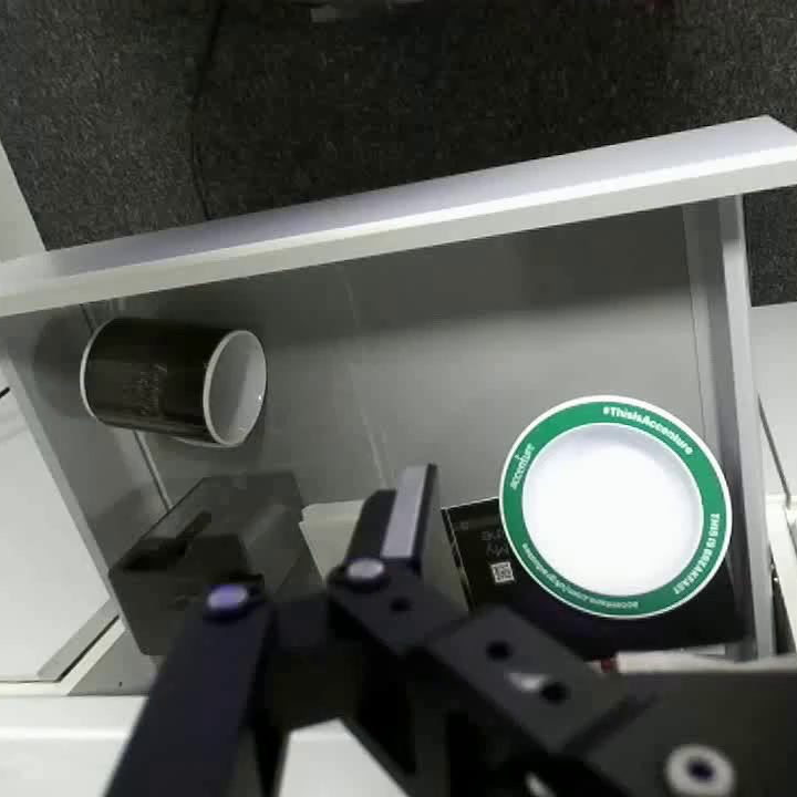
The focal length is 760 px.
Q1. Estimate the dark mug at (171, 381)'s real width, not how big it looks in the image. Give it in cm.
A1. approximately 8.3 cm

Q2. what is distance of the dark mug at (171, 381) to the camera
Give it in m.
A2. approximately 0.530 m

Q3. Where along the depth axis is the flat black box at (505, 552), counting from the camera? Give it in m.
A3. approximately 0.618 m

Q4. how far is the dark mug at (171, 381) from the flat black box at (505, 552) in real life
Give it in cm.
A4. approximately 28.7 cm

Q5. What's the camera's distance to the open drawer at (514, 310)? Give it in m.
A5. approximately 0.549 m

